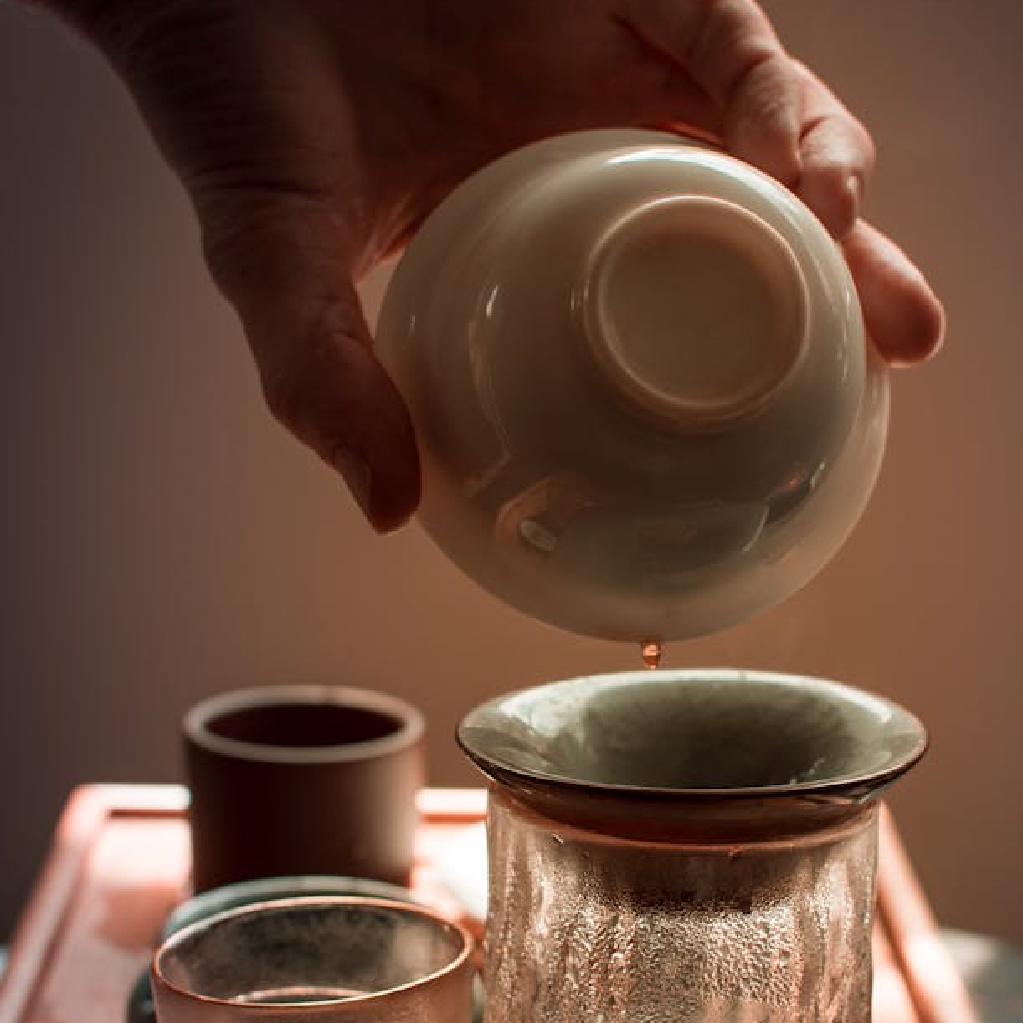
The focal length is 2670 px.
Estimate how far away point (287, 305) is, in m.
0.522
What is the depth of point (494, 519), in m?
0.475
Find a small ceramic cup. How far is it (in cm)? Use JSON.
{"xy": [302, 784], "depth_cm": 64.9}
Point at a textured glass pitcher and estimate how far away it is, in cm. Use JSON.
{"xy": [680, 1002], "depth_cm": 48.6}
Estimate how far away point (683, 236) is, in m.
0.451
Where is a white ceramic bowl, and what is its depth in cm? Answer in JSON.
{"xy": [633, 382], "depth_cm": 44.8}
